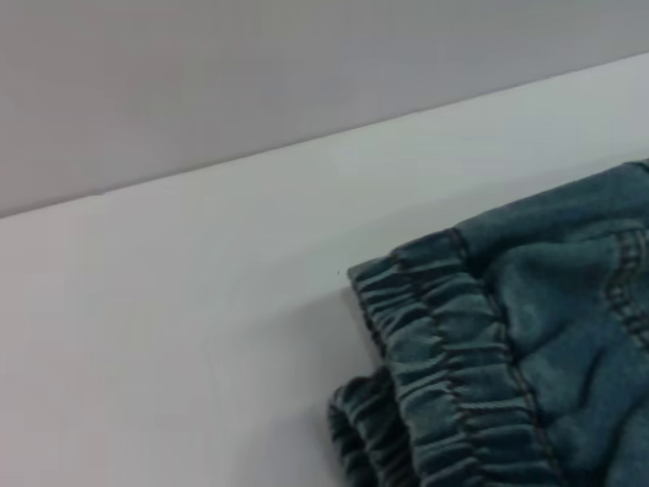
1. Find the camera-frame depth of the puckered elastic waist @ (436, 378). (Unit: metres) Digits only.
0.222
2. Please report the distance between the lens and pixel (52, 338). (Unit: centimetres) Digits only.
30.0
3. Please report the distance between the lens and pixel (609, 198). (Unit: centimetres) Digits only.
25.3
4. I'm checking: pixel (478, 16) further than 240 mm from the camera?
Yes
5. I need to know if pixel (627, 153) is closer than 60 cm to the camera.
Yes
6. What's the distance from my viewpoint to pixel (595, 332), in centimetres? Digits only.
23.8
